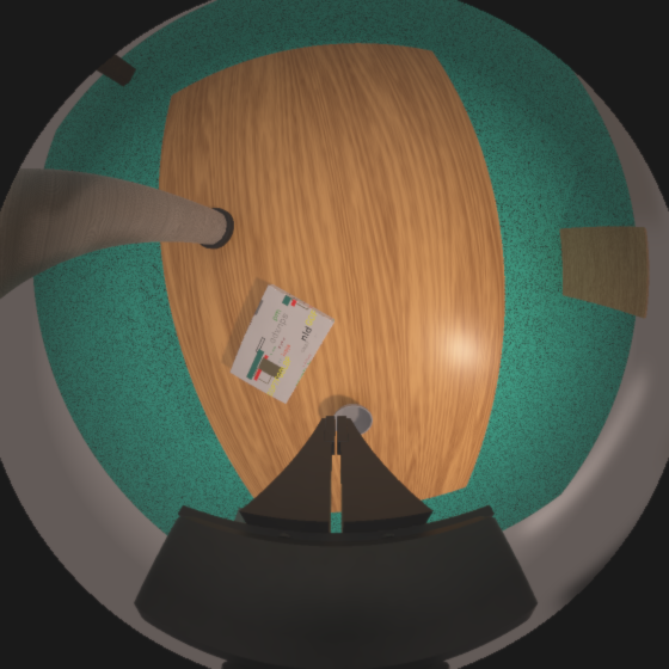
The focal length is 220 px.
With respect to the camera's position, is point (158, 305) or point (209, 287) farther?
point (158, 305)

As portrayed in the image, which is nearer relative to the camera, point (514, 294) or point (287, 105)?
point (287, 105)

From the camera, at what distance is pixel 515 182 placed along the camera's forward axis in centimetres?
80.1

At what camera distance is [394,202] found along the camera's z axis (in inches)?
14.78

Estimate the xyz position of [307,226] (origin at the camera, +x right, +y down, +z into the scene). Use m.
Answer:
(-0.052, -0.210, 0.393)

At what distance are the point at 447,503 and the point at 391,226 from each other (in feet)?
8.051

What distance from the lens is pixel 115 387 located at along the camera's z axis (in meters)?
1.265

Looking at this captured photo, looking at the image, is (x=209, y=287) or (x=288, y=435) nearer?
(x=209, y=287)

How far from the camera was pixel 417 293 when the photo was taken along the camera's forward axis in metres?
0.426

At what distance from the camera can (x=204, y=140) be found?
323 millimetres

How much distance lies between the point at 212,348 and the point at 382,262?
16.71 inches

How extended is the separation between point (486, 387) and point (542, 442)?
2.214 m

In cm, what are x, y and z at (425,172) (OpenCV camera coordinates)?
(19.2, -34.1, 35.1)

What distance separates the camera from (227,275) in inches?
16.57

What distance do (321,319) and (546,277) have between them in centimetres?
157.2

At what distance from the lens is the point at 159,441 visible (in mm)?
1397

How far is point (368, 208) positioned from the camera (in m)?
0.381

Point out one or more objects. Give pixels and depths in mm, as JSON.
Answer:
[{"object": "bowl", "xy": [356, 416], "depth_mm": 504}, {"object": "box", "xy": [280, 343], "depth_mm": 428}]
